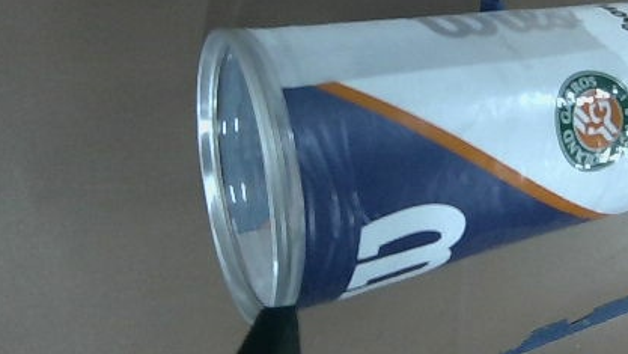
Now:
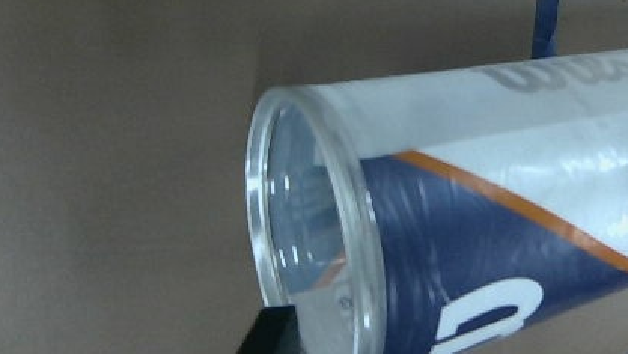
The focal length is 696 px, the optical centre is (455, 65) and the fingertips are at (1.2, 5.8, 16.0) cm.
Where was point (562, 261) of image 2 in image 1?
[484, 191]
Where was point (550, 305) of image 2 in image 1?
[476, 235]
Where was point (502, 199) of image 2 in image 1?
[421, 130]
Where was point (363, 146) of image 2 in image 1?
[287, 77]
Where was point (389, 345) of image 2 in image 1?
[310, 261]
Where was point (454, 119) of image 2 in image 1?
[379, 57]
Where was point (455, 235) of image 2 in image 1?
[374, 161]
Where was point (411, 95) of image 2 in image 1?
[341, 36]
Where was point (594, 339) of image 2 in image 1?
[554, 296]
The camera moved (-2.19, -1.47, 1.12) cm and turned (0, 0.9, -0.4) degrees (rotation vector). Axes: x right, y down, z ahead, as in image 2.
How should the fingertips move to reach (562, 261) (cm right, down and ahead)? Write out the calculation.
Same point in image 1: (484, 191)
Lens distortion: small
Without the rotation = (484, 191) rotated by (0, -0.9, 0.4) degrees = (472, 191)
Shift in x = 472 - 562 = -90 px
Pixels from centre = 472 - 455 = 17 px
Depth = (focal length * move right - pixels from centre * move ahead) / shift = (696 * (-2.19) - 17 * 1.12) / (-90) = (-1524.24 - 19.04) / (-90) = -1543.28 / (-90) = 17.1 cm
Right of the camera = (x - centre x) * depth / focal length = (562 - 455) * 17.1 / 696 = 2.6 cm
Down from the camera = (y - centre y) * depth / focal length = (261 - 65) * 17.1 / 696 = 4.8 cm
Offset = (right, down, depth) - fingertips = (2.6, 4.8, 17.1) - (1.2, 5.8, 16.0) = (1.4, -1.0, 1.1) cm
Is that point where the fingertips would close? maybe
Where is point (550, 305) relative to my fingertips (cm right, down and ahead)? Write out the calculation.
Same point in image 1: (476, 235)
Lens distortion: small
Without the rotation = (476, 235) rotated by (0, -0.9, 0.4) degrees = (464, 235)
Shift in x = 464 - 550 = -86 px
Pixels from centre = 464 - 455 = 9 px
Depth = (focal length * move right - pixels from centre * move ahead) / shift = (696 * (-2.19) - 9 * 1.12) / (-86) = (-1524.24 - 10.08) / (-86) = -1534.32 / (-86) = 17.8 cm
Right of the camera = (x - centre x) * depth / focal length = (550 - 455) * 17.8 / 696 = 2.4 cm
Down from the camera = (y - centre y) * depth / focal length = (305 - 65) * 17.8 / 696 = 6.1 cm
Offset = (right, down, depth) - fingertips = (2.4, 6.1, 17.8) - (1.2, 5.8, 16.0) = (1.2, 0.3, 1.8) cm
Is that point where the fingertips would close? no
